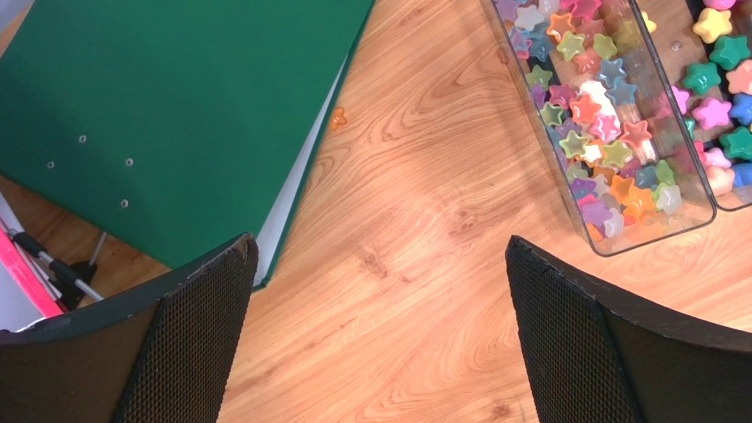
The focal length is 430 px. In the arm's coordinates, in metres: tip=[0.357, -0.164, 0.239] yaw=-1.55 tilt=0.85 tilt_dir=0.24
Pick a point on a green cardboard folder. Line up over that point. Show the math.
Green cardboard folder: pixel (147, 111)
Where the gripper would land: (443, 196)
Gap right in the picture ~ -0.246 m
Gap up in the picture ~ 0.070 m
Picture right, in the arm's axes = (cos(yaw), sin(yaw)) = (cos(-1.55), sin(-1.55)) = (0.021, -1.000)
Picture up, in the arm's axes = (-sin(yaw), cos(yaw)) = (1.000, 0.021)
Move = gap right * picture right + gap up * picture up = -0.246 * (0.021, -1.000) + 0.070 * (1.000, 0.021) = (0.065, 0.247) m
Goal = tip + move = (0.357, -0.164) + (0.065, 0.247) = (0.422, 0.083) m
Distance to move = sqrt(0.065**2 + 0.247**2) = 0.255 m
Lined up before moving (within 0.02 m)? 0.255 >= 0.02, so no
